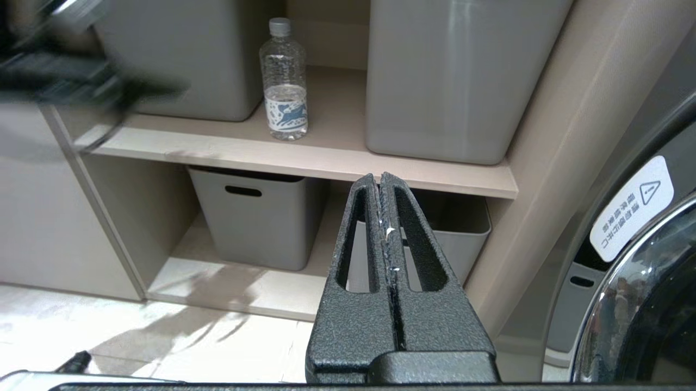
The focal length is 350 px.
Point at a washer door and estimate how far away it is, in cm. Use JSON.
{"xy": [642, 303], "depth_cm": 28.2}
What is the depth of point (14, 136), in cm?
53.4
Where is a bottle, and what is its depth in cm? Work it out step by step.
Location: (284, 82)
Edges: (262, 80), (305, 78)
Size in pixels = √((305 - 262)² + (80 - 78)²) = 43 px
True size ≈ 6.9 cm
Distance from the camera = focal length · true size / size in pixels = 350 · 6.9 / 43 = 56.2 cm
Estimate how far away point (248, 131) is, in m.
0.62
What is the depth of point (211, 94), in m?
0.60
